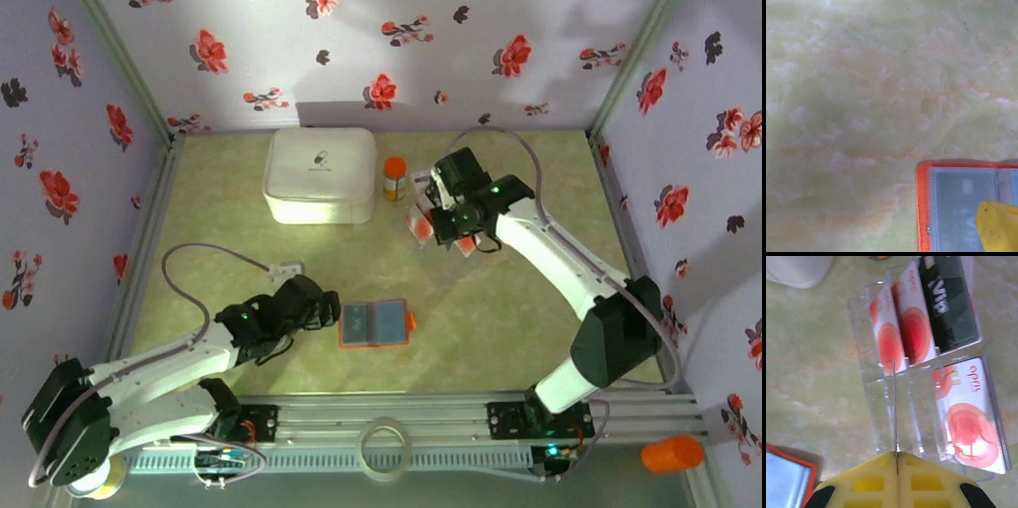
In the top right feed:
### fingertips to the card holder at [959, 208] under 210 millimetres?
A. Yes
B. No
A. Yes

